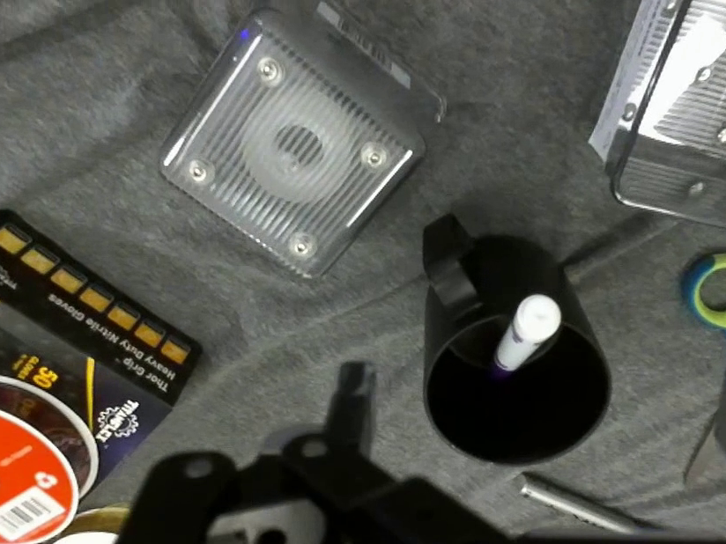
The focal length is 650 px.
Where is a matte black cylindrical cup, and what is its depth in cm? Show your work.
Location: (521, 268)
Edge pixels: (516, 236), (517, 466)
Size in pixels = √((517 - 516)² + (466 - 236)²) = 230 px
Actual size ≈ 12.8 cm
Depth = focal length · actual size / size in pixels = 650 · 12.8 / 230 = 36.2 cm
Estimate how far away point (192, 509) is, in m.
0.097
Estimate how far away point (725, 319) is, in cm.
39.0
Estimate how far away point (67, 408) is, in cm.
35.1
